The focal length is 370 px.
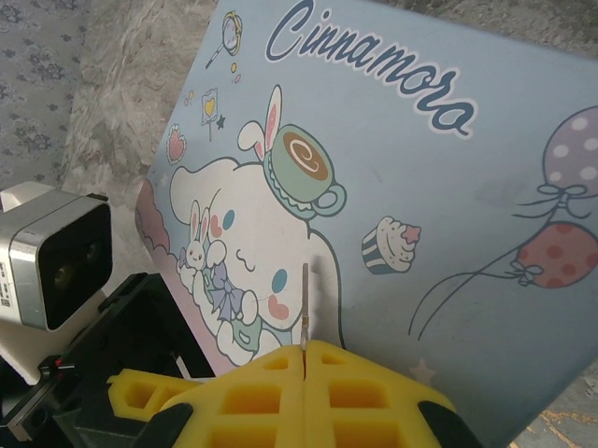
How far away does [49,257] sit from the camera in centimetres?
12.3

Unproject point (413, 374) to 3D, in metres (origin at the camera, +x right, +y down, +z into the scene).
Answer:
(0.027, 0.036, 0.086)

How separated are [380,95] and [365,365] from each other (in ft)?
0.230

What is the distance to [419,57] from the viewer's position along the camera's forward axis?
9.4 centimetres

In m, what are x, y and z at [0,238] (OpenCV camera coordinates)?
(-0.097, 0.005, 0.117)

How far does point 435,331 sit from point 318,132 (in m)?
0.067

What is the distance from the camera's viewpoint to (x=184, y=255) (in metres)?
0.150

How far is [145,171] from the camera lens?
0.355 m

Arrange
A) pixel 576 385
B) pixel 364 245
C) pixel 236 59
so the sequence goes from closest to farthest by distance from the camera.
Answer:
pixel 364 245 → pixel 576 385 → pixel 236 59

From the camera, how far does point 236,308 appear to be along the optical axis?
4.85 inches

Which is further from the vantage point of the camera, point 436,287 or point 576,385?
point 576,385

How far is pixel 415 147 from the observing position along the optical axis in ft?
0.300

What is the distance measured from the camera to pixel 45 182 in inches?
23.31

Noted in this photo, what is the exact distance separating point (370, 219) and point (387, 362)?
0.037 metres

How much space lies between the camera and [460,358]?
7.9 cm

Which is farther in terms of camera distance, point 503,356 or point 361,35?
point 361,35

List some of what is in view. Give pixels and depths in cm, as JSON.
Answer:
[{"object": "box lid", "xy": [448, 215], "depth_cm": 8.4}, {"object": "thin silvery key", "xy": [306, 299], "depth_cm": 10.5}]

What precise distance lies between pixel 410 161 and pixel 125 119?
397 millimetres
